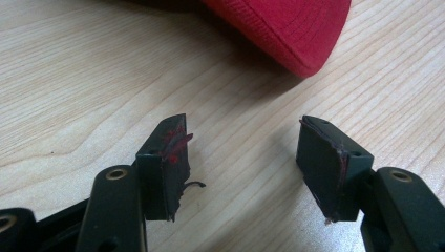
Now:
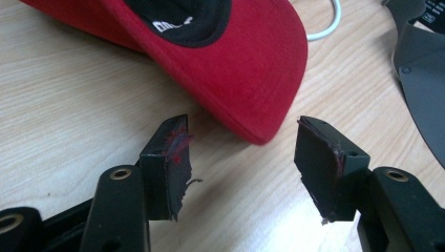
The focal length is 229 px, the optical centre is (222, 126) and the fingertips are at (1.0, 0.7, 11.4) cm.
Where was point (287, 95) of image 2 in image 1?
[329, 31]
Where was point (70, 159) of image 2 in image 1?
[76, 115]
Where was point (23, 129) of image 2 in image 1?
[30, 88]
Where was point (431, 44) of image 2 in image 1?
out of view
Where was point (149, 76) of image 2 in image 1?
[161, 27]
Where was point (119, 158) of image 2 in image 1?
[127, 112]
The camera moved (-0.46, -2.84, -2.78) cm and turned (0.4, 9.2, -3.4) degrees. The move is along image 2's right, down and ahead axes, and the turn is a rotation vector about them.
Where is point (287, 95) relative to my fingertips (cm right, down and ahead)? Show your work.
Match in image 1: (329, 31)
Lens distortion: small
Without the rotation = (329, 31) rotated by (-0.4, -9.2, 3.4) degrees = (292, 44)
Disparity in y = 44 − 95 = -51 px
Pixels from centre = 44 − 126 = -82 px
Depth = (focal length × move down − pixels from centre × move ahead) / disparity = (229 × (-2.84) − (-82) × (-2.78)) / (-51) = (-650.36 − 227.96) / (-51) = -878.32 / (-51) = 17.2 cm
Right of the camera = (x − centre x) × depth / focal length = (287 − 222) × 17.2 / 229 = 4.9 cm
Down from the camera = (y − centre y) × depth / focal length = (95 − 126) × 17.2 / 229 = -2.3 cm
From the fingertips = (right, down, depth) − fingertips = (4.9, -2.3, 17.2) − (1.0, 0.7, 11.4) = (3.9, -3.0, 5.8) cm
Would closing now pinch that exact spot? no
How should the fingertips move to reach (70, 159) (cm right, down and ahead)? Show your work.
Match in image 1: (76, 115)
Lens distortion: small
Without the rotation = (76, 115) rotated by (-0.4, -9.2, 3.4) degrees = (19, 104)
Disparity in y = 104 − 159 = -55 px
Pixels from centre = 104 − 126 = -22 px
Depth = (focal length × move down − pixels from centre × move ahead) / disparity = (229 × (-2.84) − (-22) × (-2.78)) / (-55) = (-650.36 − 61.16) / (-55) = -711.52 / (-55) = 12.9 cm
Right of the camera = (x − centre x) × depth / focal length = (70 − 222) × 12.9 / 229 = -8.6 cm
Down from the camera = (y − centre y) × depth / focal length = (159 − 126) × 12.9 / 229 = 1.9 cm
From the fingertips = (right, down, depth) − fingertips = (-8.6, 1.9, 12.9) − (1.0, 0.7, 11.4) = (-9.6, 1.2, 1.5) cm
Would closing now pinch that exact spot? no
